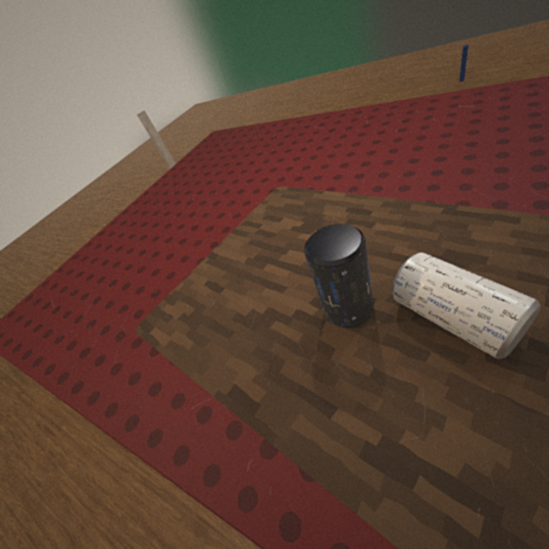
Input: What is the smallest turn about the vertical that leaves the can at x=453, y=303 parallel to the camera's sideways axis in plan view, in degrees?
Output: 52
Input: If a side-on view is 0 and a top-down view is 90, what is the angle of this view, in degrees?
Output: 43
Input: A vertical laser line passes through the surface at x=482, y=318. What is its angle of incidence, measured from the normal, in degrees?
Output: 43
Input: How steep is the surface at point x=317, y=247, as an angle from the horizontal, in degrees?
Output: 0
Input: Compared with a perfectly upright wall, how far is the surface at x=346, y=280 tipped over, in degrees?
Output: 0
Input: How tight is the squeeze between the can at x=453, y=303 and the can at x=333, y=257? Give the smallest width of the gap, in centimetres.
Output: 2.3
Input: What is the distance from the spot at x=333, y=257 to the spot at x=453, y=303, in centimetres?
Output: 12.8
